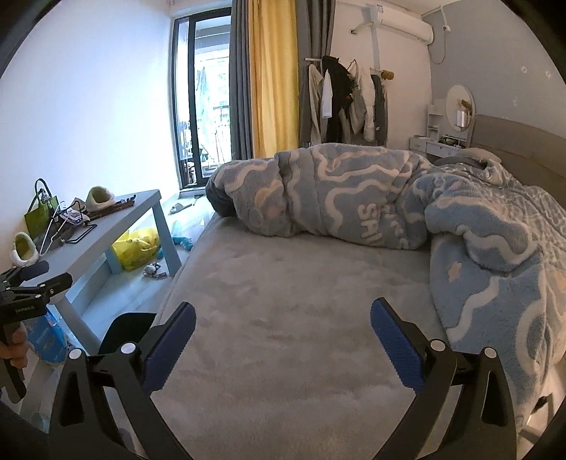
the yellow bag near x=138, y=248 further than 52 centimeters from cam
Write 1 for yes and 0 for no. 1
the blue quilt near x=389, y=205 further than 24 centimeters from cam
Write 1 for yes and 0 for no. 1
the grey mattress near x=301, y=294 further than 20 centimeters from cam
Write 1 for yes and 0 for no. 1
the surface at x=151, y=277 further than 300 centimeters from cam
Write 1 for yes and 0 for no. 0
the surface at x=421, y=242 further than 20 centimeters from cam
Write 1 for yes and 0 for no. 1
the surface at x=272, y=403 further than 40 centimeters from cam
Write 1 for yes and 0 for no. 0
